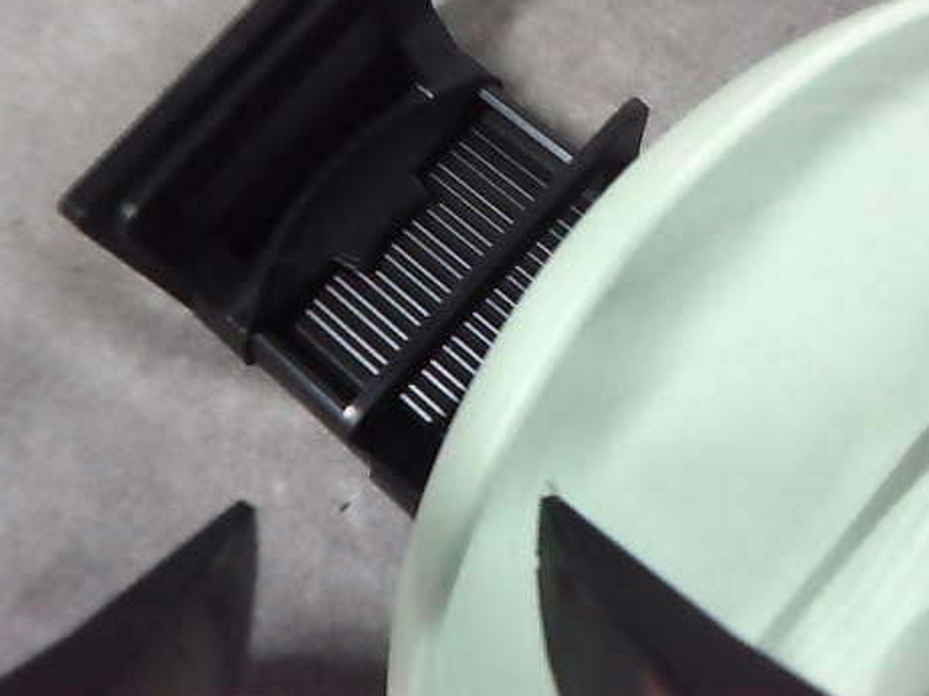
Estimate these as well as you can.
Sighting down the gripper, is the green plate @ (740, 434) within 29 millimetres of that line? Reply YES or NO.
NO

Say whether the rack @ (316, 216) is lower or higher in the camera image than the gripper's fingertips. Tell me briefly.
In the camera image, the rack @ (316, 216) appears higher than the gripper's fingertips.

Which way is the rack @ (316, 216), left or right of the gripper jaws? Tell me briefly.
Left!

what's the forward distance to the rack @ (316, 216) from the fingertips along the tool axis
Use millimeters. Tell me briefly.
155 millimetres or so.

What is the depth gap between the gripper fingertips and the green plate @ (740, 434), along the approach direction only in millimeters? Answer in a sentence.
I'd say 53 millimetres.

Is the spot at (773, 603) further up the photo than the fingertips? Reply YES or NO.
NO.

